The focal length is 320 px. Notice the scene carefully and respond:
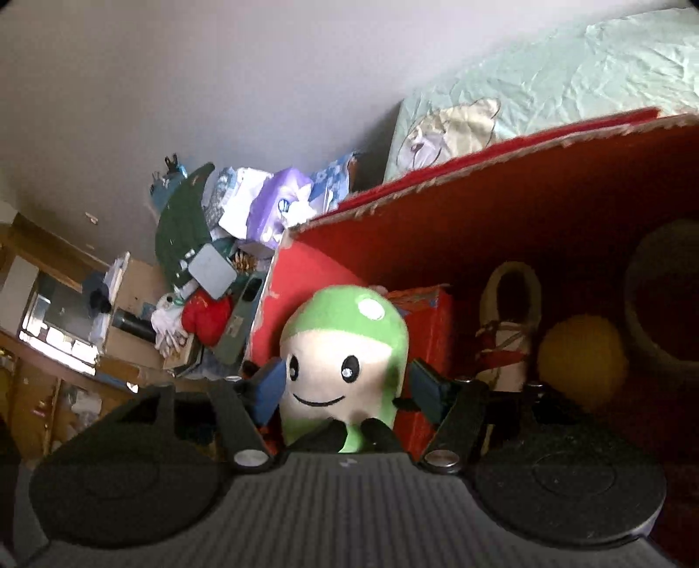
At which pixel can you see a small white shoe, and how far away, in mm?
(506, 331), 167 mm

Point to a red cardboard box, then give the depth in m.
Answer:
[502, 205], 0.146 m

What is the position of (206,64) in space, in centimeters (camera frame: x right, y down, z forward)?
(-26.9, -41.3, 46.8)

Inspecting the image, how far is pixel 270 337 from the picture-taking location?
0.205 metres

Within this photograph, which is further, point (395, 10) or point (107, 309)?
point (107, 309)

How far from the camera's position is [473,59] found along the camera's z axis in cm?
37.9

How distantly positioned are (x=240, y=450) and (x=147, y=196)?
44.72 inches

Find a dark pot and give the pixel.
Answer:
(668,297)

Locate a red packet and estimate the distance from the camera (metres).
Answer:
(428, 315), 0.207 metres

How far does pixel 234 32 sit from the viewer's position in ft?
1.319

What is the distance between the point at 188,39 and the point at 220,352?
568 millimetres

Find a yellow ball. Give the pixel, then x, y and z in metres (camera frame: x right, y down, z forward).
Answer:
(581, 358), at (0.113, 0.036, 0.128)

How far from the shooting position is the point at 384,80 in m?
0.460

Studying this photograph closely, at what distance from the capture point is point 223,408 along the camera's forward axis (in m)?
0.075

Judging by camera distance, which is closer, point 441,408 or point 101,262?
point 441,408

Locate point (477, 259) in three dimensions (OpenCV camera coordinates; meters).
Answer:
(0.080, -0.016, 0.195)

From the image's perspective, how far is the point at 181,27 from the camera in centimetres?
38.6

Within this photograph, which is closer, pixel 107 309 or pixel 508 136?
pixel 508 136

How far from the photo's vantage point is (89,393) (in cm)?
173.0

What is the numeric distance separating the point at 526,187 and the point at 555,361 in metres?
0.087

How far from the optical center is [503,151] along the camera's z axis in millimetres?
121

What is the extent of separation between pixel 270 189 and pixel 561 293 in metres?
0.475
